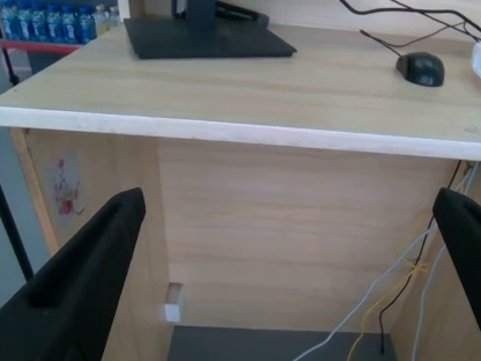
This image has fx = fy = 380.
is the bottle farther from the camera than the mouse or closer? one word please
farther
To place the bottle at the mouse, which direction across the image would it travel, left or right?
right
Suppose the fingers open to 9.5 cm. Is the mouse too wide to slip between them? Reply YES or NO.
NO
